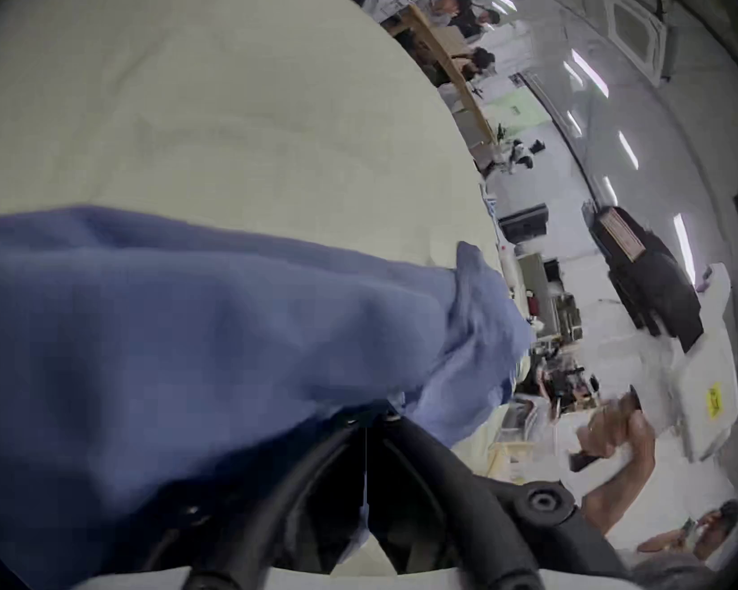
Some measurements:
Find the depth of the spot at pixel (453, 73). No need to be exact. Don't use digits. one hundred fifteen centimetres
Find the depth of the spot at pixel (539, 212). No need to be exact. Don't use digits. four hundred forty-three centimetres
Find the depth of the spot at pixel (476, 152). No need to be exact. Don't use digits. three hundred seventy-nine centimetres
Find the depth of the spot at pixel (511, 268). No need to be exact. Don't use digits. fifty-nine centimetres
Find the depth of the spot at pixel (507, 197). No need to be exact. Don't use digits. four hundred fourteen centimetres
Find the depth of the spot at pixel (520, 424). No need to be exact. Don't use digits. one hundred fifty-seven centimetres
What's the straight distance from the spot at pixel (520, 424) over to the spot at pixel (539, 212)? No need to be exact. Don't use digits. four hundred sixty-three centimetres
